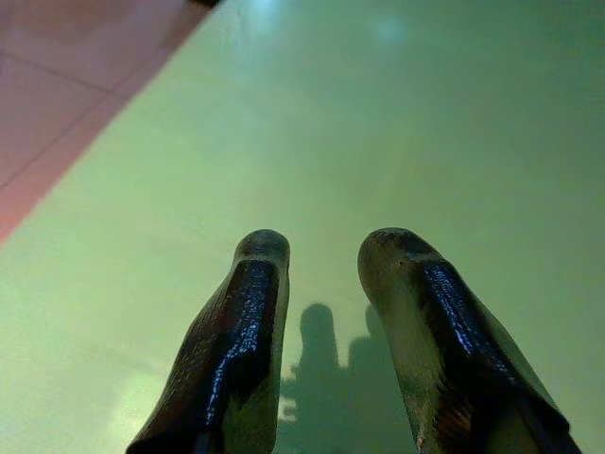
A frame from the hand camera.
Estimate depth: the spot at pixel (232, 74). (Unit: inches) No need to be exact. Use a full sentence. Along the camera's viewing axis, the spot at pixel (232, 74) is 10 in out.
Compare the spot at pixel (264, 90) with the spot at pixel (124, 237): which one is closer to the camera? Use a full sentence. Between the spot at pixel (264, 90) and the spot at pixel (124, 237), the lens is nearest to the spot at pixel (124, 237).
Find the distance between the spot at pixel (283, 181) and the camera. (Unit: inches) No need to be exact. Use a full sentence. Along the camera's viewing axis, the spot at pixel (283, 181) is 8 in out.
